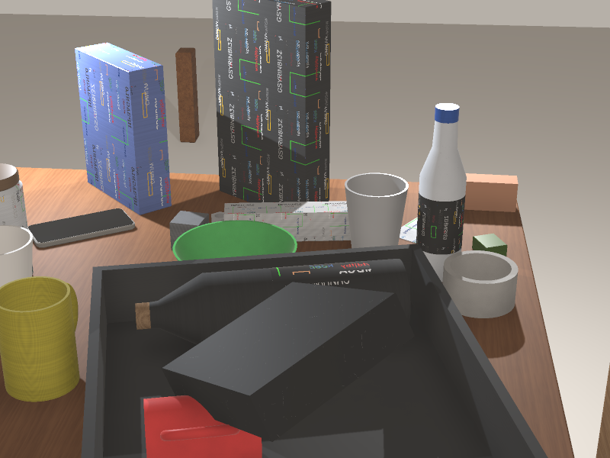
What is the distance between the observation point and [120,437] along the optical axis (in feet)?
3.378

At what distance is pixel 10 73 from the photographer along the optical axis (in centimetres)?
482.2

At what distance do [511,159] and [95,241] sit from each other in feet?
8.461

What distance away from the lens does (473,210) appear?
1.552m

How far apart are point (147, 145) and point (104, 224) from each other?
0.435 feet

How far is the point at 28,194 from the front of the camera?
1.610m

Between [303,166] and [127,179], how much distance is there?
0.273 meters

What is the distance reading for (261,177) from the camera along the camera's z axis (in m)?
1.541

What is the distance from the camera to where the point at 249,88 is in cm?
149.8

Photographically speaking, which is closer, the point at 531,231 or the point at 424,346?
the point at 424,346

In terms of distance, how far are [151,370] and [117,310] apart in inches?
4.80

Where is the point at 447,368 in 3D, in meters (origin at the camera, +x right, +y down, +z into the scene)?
(0.159, 0.156, 1.140)

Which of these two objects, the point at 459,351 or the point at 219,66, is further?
the point at 219,66

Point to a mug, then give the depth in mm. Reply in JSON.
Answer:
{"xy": [38, 338], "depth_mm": 1061}

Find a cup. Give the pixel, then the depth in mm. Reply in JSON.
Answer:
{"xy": [375, 211], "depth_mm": 1338}

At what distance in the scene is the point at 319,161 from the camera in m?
1.488

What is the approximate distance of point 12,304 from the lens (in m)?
1.113

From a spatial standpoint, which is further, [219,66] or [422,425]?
[219,66]

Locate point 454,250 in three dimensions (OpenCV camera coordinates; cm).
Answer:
(19.4, 2.8, 132.6)
